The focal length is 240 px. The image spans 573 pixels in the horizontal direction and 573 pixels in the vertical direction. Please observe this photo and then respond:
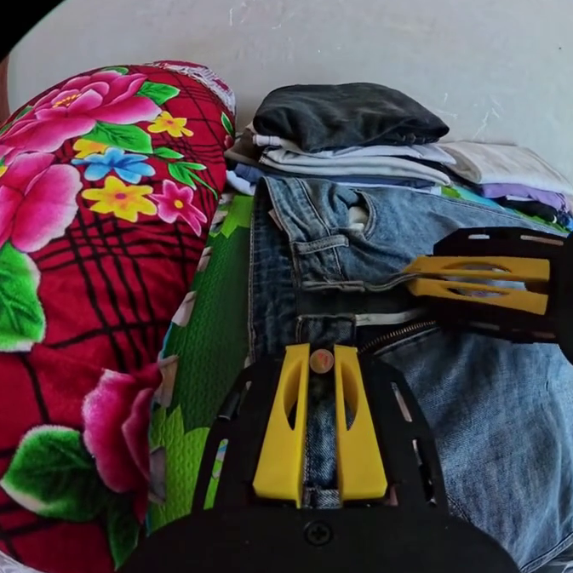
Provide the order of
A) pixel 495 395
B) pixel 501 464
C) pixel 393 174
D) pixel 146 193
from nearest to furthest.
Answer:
pixel 501 464 → pixel 495 395 → pixel 146 193 → pixel 393 174

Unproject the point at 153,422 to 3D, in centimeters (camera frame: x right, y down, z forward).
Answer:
(-13.2, 11.9, 18.7)

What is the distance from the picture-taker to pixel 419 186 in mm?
475

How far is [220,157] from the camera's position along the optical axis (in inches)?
16.54

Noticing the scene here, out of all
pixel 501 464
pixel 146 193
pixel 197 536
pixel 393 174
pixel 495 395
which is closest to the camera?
pixel 197 536

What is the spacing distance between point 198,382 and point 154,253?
0.134 meters

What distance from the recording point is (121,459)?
0.113 meters

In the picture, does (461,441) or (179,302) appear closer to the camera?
(461,441)

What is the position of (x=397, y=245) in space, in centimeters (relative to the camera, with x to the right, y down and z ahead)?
(15.6, -6.5, 32.7)

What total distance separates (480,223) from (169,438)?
632mm

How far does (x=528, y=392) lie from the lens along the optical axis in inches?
6.51

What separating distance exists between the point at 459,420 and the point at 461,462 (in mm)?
41

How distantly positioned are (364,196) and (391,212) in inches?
2.08

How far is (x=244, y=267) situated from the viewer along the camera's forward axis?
12.87 inches

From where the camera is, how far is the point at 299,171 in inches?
17.59

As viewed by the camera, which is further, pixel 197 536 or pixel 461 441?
pixel 461 441

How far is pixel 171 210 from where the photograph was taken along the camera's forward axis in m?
0.275

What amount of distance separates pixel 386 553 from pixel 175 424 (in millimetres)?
216

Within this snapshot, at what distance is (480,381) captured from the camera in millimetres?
181

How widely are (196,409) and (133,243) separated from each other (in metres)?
0.169

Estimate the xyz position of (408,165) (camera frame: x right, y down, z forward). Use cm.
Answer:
(22.7, -25.5, 42.1)

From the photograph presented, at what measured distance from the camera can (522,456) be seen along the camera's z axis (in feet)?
0.404

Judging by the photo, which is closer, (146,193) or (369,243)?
(146,193)
